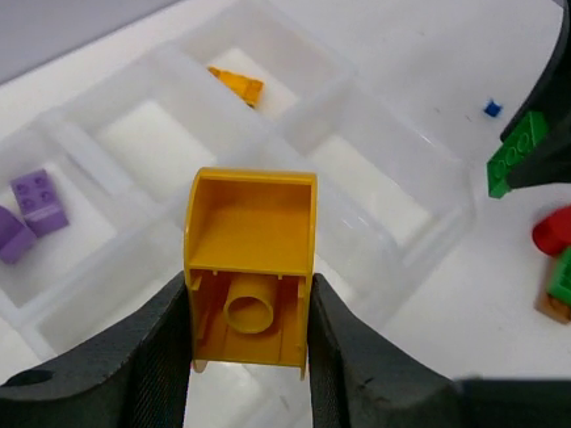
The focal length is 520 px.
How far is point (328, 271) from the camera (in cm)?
47.7
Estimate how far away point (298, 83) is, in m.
0.546
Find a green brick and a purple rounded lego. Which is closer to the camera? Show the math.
Green brick: pixel (530, 130), depth ≈ 34.6 cm
Purple rounded lego: pixel (41, 209), depth ≈ 44.2 cm
Comparison: 34.6 < 44.2
Closer: green brick
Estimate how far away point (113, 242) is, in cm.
37.8
